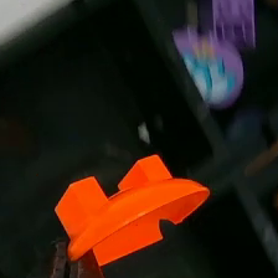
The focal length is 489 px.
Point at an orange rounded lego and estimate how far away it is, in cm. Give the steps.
Position in the image: (131, 216)
Opposite edges: (66, 231), (201, 184)
Span in pixels = √((201 - 66)² + (231 - 184)²) = 143 px
Actual span ≈ 4.0 cm
Distance = focal length × actual span / span in pixels = 489 × 4.0 / 143 = 13.7 cm
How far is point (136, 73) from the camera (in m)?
0.301
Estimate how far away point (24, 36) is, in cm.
22.9
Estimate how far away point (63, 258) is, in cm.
12.6
